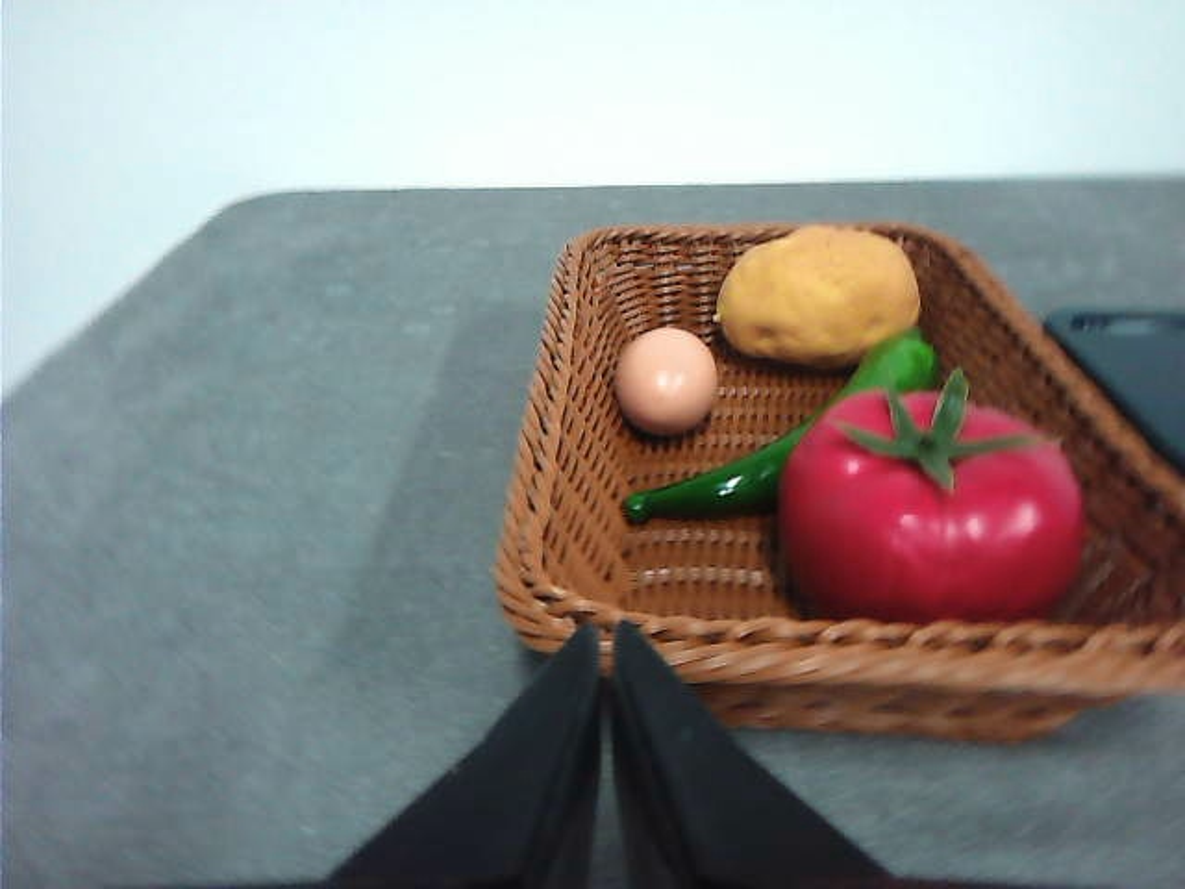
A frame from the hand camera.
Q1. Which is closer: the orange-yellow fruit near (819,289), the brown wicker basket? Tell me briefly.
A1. The brown wicker basket is nearer the lens.

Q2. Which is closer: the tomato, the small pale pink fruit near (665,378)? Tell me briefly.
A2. The tomato is nearer the lens.

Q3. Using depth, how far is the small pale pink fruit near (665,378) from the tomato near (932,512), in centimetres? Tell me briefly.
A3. ~13.9 cm

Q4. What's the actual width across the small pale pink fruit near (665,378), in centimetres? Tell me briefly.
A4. That'd be about 4.3 cm.

